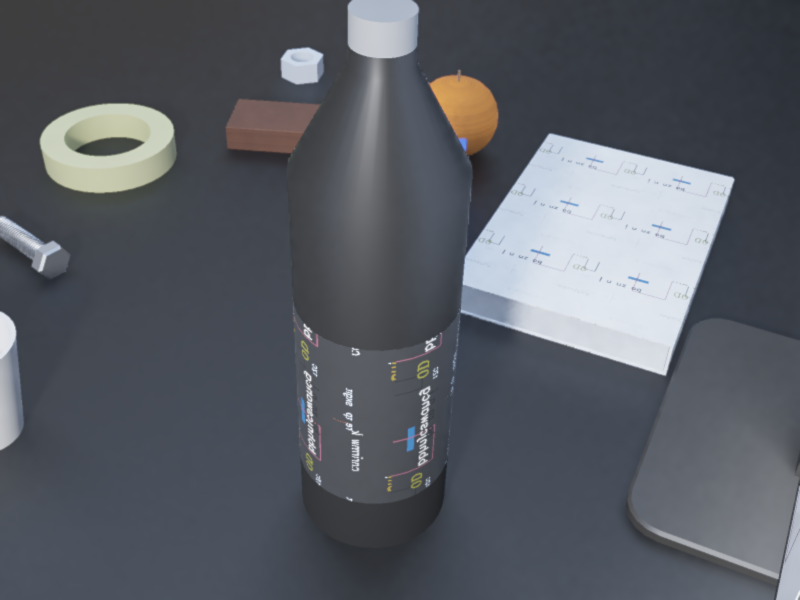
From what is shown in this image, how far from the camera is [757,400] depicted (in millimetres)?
679

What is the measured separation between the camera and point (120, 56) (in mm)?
1076

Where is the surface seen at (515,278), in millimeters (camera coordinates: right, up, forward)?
(86, 16, 749)

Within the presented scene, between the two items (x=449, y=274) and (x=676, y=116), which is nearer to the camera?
(x=449, y=274)

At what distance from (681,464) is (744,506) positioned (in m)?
0.04

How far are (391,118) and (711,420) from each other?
0.35 meters

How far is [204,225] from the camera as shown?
0.84 m

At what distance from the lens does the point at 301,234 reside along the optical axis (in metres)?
0.47

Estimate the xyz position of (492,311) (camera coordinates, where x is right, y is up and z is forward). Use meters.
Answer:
(0.069, -0.009, 0.747)

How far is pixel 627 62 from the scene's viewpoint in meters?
1.10

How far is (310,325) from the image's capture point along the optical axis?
0.50 meters

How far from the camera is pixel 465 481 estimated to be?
0.63m

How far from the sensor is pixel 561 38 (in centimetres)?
114.5

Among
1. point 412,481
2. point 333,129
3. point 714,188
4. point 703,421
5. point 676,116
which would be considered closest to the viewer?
point 333,129

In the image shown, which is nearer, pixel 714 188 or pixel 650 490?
pixel 650 490

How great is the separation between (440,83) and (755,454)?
1.429 ft

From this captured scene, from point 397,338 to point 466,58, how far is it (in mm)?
677

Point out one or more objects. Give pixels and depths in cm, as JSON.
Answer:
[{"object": "book", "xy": [597, 251], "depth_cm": 77.9}, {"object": "box", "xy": [268, 125], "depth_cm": 92.3}]
